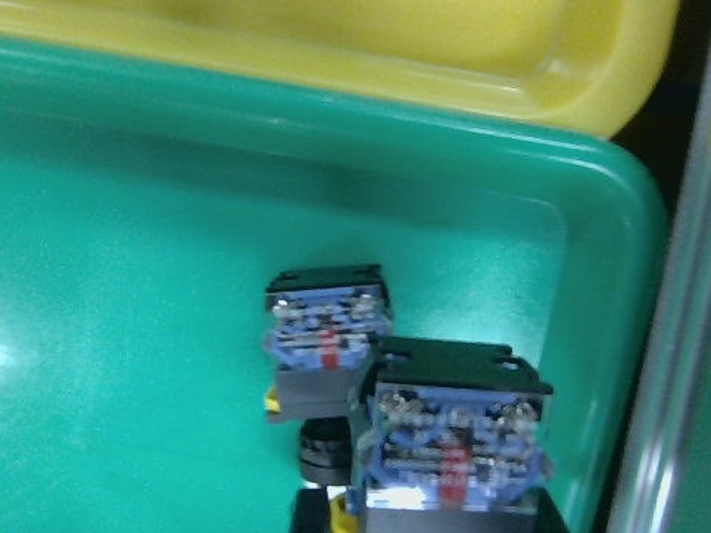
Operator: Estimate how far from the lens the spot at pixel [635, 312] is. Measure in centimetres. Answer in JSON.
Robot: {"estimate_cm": 18.7}
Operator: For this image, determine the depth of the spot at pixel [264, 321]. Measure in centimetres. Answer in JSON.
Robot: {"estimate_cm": 22.6}
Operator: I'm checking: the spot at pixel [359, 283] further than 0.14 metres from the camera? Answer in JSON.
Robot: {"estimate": true}
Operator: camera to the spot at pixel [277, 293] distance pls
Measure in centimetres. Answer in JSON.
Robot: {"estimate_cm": 19.5}
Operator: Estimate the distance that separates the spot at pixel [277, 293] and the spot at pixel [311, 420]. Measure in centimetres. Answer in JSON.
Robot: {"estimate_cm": 4.3}
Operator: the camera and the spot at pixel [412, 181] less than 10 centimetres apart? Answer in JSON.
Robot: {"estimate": false}
